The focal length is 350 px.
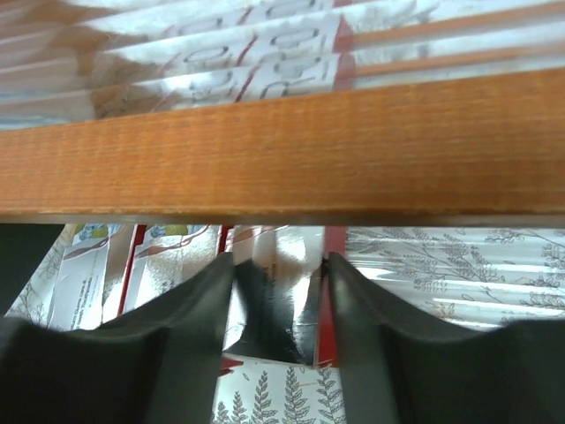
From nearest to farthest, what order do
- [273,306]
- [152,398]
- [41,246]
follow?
[152,398] → [273,306] → [41,246]

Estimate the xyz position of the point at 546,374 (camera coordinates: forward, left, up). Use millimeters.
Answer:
(31, -24, -14)

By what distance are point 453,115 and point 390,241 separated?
15.9cm

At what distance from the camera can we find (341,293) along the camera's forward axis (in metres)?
0.12

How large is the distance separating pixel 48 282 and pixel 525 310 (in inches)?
12.73

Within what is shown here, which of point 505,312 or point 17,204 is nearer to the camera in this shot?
point 17,204

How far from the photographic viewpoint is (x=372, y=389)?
0.08 meters

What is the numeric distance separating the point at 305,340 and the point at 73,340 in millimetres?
102

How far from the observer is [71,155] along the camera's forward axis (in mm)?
68

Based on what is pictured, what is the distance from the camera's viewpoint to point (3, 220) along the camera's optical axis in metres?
0.07

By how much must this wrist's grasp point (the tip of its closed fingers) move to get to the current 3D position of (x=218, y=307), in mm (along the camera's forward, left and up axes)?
(-33, 20, -12)

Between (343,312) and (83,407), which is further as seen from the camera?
(343,312)

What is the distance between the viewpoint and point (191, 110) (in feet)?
0.20

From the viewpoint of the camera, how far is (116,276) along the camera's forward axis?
16.9 cm

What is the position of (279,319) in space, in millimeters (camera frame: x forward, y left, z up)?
(136, 1, -41)

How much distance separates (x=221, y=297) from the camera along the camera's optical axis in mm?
121

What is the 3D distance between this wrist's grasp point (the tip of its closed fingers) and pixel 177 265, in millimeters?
49

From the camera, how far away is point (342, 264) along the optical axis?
12.7cm

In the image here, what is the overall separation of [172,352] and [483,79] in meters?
0.07

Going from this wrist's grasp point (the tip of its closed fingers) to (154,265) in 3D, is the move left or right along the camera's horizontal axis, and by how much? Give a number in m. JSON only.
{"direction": "left", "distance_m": 0.060}

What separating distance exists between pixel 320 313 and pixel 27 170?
0.10 meters

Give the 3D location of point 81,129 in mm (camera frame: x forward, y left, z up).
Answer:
(68, 40, 17)

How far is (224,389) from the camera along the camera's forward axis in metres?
0.21

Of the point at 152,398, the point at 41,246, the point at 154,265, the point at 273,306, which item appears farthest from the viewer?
the point at 41,246

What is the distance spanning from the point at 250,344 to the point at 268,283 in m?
0.03

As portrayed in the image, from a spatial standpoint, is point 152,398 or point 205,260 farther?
point 205,260

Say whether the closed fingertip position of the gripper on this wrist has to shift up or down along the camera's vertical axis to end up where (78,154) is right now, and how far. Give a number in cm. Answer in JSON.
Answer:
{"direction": "up", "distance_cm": 3.1}
